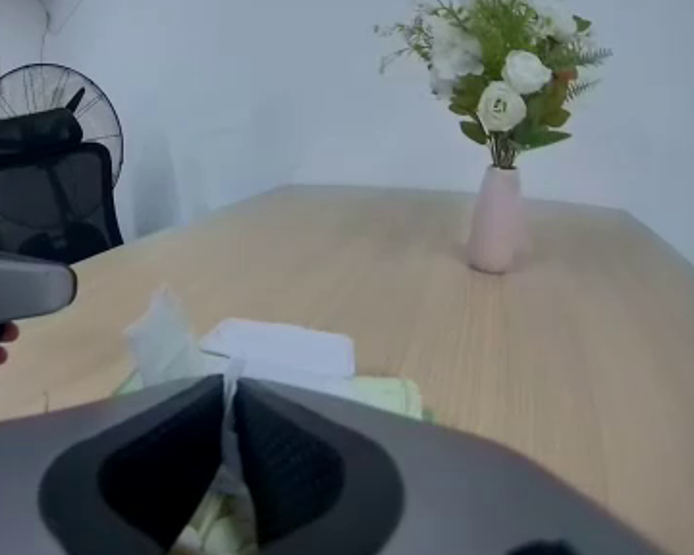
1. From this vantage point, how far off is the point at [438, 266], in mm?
393mm.
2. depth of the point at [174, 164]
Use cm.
112.7cm.
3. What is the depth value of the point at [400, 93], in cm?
72.8cm.
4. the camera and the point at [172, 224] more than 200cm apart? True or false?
False.
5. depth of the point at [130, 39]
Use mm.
870mm.
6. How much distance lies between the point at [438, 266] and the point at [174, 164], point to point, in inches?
50.2in.
